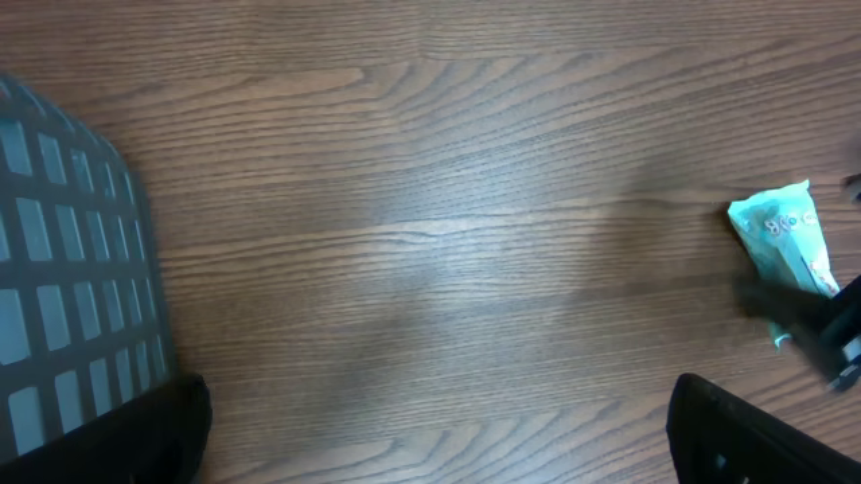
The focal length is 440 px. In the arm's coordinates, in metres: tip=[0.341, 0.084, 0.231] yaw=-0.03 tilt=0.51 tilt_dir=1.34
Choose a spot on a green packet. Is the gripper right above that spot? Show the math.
Green packet: at (775, 221)
Going straight down, the gripper lands at: (396, 301)
Gap right in the image ~ 0.298 m
Gap up in the image ~ 0.065 m
Image right, in the arm's axes = (cos(yaw), sin(yaw)) = (cos(-0.03), sin(-0.03)) = (1.000, -0.030)
Image up, in the arm's axes = (-sin(yaw), cos(yaw)) = (0.030, 1.000)
Move = gap right * image right + gap up * image up = 0.298 * (1.000, -0.030) + 0.065 * (0.030, 1.000) = (0.300, 0.056) m
New position = tip + move = (0.341, 0.084) + (0.300, 0.056) = (0.641, 0.140) m
Distance to move = sqrt(0.300**2 + 0.056**2) = 0.305 m
Lined up (within 0.02 m)? 0.305 >= 0.02, so no
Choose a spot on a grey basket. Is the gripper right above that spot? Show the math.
Grey basket: at (88, 355)
Going straight down, the gripper lands at: (396, 301)
Gap right in the image ~ -0.147 m
Gap up in the image ~ -0.014 m
Image right, in the arm's axes = (cos(yaw), sin(yaw)) = (cos(-0.03), sin(-0.03)) = (1.000, -0.030)
Image up, in the arm's axes = (-sin(yaw), cos(yaw)) = (0.030, 1.000)
Move = gap right * image right + gap up * image up = -0.147 * (1.000, -0.030) + (-0.014) * (0.030, 1.000) = (-0.147, -0.010) m
New position = tip + move = (0.341, 0.084) + (-0.147, -0.010) = (0.194, 0.074) m
Distance to move = sqrt((-0.147)**2 + (-0.010)**2) = 0.147 m
Lined up (within 0.02 m)? 0.147 >= 0.02, so no
